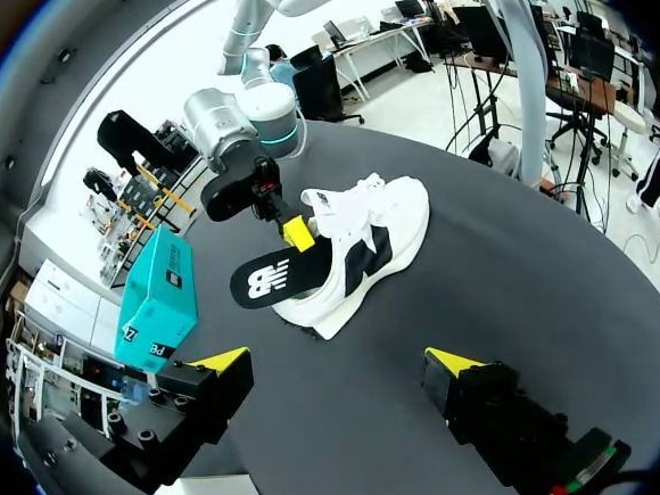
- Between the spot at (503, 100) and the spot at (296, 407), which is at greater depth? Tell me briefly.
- Probably the spot at (503, 100).
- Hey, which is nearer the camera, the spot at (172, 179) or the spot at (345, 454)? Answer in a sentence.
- The spot at (345, 454) is the nearer one.
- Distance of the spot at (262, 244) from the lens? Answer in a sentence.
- Its depth is about 0.56 m.
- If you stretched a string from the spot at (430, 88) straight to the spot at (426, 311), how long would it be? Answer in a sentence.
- I'd say 2.95 m.
